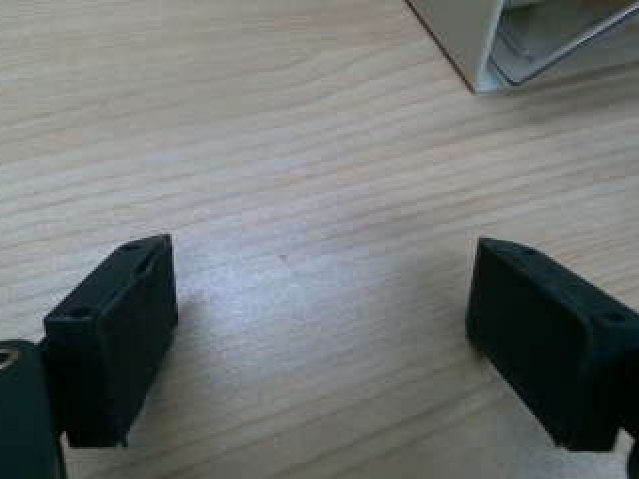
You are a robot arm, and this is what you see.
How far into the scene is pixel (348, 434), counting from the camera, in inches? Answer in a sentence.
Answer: The depth of pixel (348, 434) is 3.7 inches.
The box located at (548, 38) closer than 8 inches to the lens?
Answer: Yes.
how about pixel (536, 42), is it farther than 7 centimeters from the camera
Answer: Yes.
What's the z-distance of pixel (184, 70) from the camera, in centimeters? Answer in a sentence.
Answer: In camera coordinates, pixel (184, 70) has a depth of 14.5 centimeters.
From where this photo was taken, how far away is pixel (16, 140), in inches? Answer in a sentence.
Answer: The distance between the lens and pixel (16, 140) is 4.9 inches.
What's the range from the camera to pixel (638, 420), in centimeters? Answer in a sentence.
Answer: The range from the camera to pixel (638, 420) is 6.6 centimeters.
